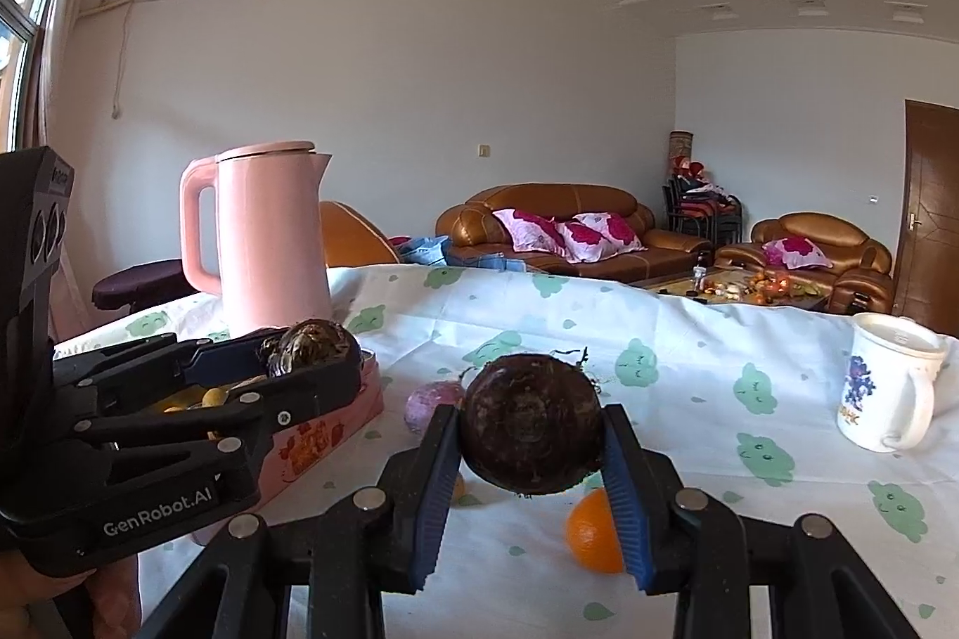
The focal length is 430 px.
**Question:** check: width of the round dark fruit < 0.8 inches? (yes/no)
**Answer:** No.

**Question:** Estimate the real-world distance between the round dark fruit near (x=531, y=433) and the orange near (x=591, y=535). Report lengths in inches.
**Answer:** 4.5

